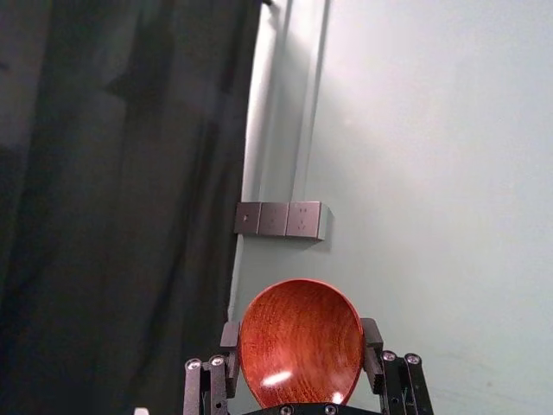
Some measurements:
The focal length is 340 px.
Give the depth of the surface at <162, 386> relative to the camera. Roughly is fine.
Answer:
It's 83cm away.
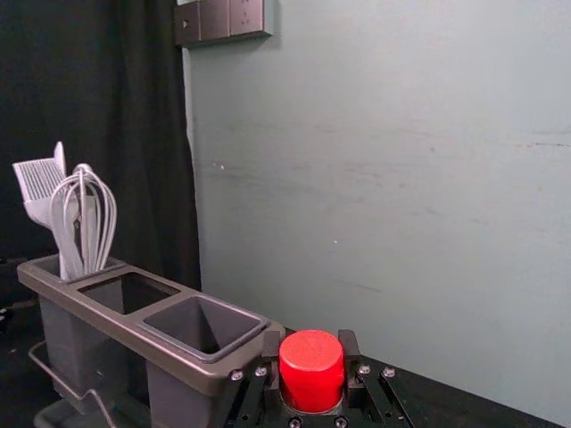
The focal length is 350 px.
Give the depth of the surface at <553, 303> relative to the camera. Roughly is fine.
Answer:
It's 58cm away.
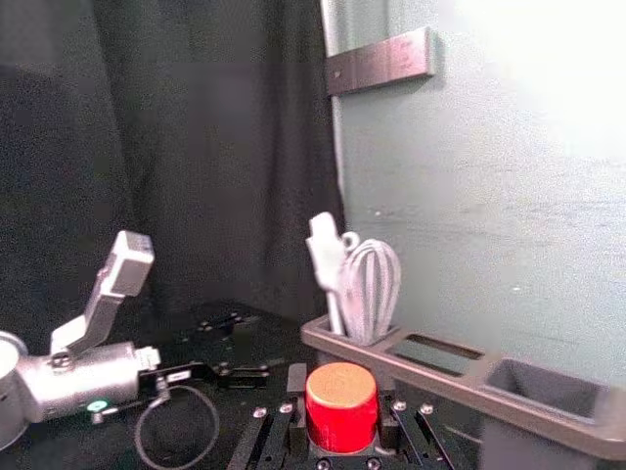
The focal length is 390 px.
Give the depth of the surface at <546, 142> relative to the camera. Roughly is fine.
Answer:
It's 68cm away.
